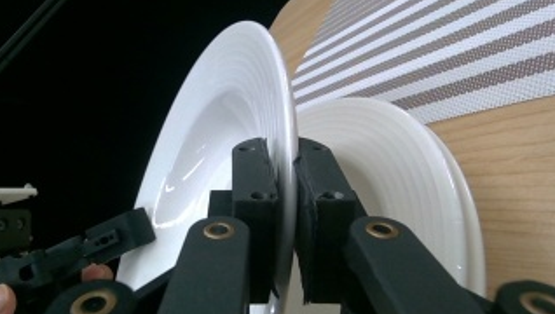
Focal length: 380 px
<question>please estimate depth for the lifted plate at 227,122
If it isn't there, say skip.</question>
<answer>roughly 21.2 cm</answer>
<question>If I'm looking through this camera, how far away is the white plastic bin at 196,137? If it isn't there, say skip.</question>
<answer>skip</answer>
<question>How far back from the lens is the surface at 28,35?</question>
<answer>roughly 95.6 cm</answer>
